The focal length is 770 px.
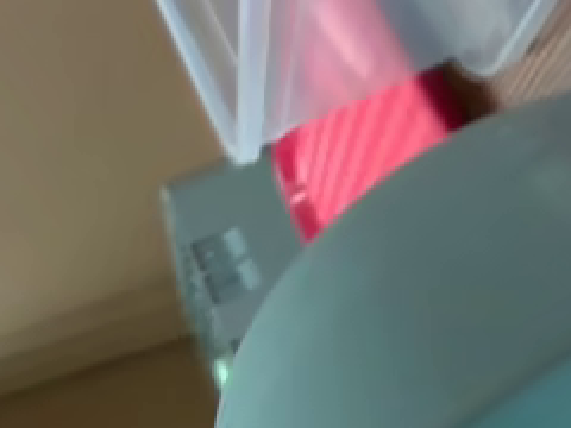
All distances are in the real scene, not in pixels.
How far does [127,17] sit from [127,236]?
0.384 meters

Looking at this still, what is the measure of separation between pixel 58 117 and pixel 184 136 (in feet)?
0.542

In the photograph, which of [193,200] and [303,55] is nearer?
[303,55]

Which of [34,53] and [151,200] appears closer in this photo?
[34,53]

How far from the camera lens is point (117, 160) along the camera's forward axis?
2.851 feet

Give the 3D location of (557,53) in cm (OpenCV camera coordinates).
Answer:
(8.7, -5.1, 26.2)

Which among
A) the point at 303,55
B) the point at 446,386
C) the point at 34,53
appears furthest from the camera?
the point at 34,53

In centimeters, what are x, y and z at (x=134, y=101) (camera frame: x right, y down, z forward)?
(-15.8, -11.6, 79.5)

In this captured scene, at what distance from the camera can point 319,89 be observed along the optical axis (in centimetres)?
24.9

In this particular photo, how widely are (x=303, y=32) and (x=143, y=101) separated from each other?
0.616 meters

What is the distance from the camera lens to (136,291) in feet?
3.766

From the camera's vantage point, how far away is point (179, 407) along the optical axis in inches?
49.35

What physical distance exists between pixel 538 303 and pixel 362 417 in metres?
0.017

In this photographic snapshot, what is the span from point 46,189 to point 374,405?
83.6 centimetres

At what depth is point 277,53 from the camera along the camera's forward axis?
21.0 cm

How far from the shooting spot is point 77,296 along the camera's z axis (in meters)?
1.091

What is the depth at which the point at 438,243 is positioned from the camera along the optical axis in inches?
3.06

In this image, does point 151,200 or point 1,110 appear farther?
point 151,200

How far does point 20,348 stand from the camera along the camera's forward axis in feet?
3.798

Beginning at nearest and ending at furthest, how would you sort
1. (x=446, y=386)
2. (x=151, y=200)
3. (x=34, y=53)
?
(x=446, y=386) < (x=34, y=53) < (x=151, y=200)

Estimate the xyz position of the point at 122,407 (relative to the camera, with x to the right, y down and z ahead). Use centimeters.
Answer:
(-27.4, 32.4, 125.3)

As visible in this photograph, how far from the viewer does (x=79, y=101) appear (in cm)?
75.9

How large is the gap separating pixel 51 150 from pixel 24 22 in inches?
7.17
